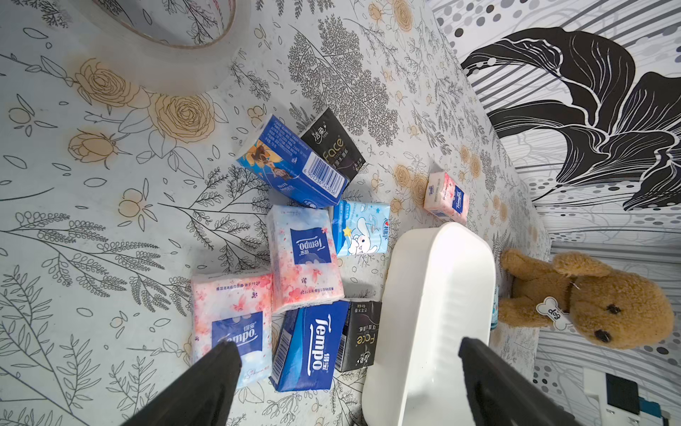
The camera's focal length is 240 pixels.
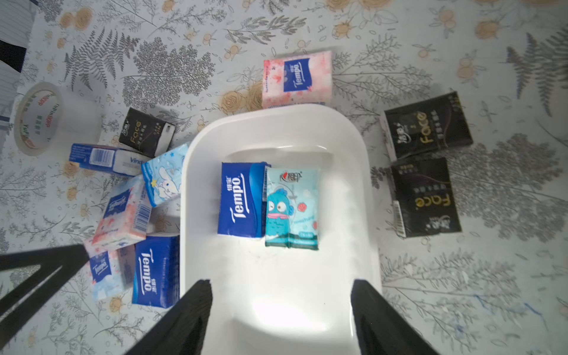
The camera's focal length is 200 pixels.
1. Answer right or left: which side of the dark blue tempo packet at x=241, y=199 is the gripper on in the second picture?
Right.
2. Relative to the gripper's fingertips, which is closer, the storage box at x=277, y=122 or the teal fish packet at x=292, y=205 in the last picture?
The teal fish packet.
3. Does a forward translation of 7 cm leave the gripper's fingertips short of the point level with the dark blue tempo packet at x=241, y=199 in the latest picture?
Yes.
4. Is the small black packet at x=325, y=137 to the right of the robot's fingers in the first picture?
No.
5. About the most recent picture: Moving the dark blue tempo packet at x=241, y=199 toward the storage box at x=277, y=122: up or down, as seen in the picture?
Up.
